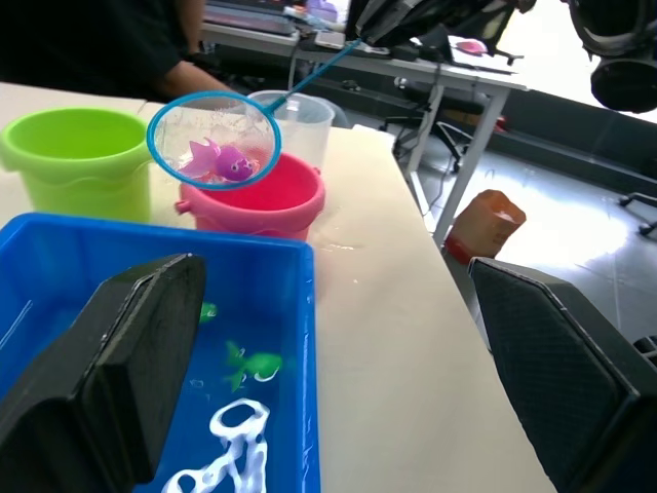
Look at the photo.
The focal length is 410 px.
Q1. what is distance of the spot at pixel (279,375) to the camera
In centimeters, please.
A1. 25.0 cm.

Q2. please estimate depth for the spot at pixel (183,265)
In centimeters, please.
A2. The camera is 8.6 cm from the spot at pixel (183,265).

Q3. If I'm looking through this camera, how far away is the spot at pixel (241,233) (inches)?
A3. About 10.6 in.

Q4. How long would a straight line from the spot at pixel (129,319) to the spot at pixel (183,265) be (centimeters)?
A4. It's about 2.4 cm.

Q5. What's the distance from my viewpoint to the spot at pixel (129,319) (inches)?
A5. I'd estimate 2.5 in.

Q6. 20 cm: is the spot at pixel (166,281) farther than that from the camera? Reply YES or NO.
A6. NO.

